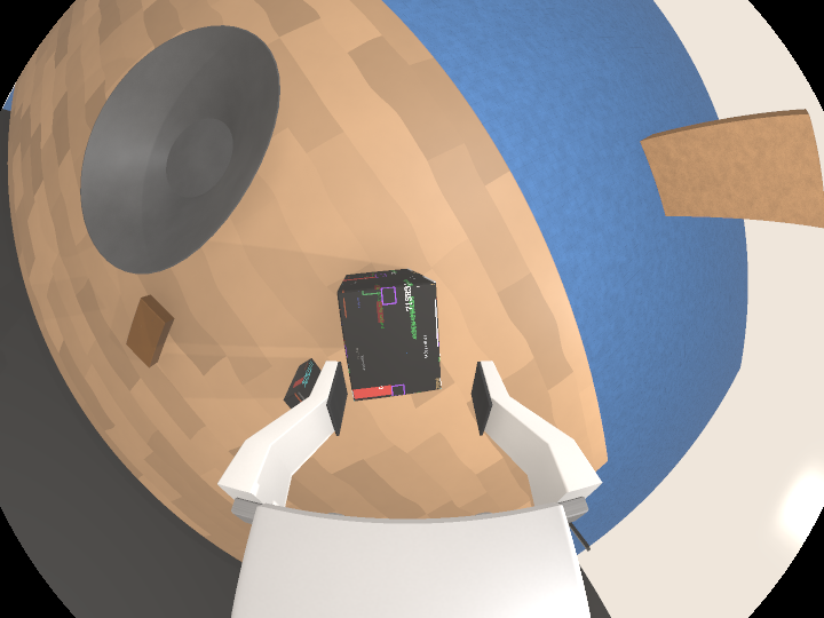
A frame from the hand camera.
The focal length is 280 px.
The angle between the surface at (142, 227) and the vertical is 43°.
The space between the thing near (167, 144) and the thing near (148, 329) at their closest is 5.9 cm.
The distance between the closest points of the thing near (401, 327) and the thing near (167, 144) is 7.8 cm.
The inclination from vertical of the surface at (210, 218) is 42°.
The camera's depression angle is 74°.
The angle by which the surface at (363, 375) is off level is 0°.
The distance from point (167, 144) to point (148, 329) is 16.6 cm.
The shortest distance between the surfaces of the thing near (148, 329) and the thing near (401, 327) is 16.9 cm.
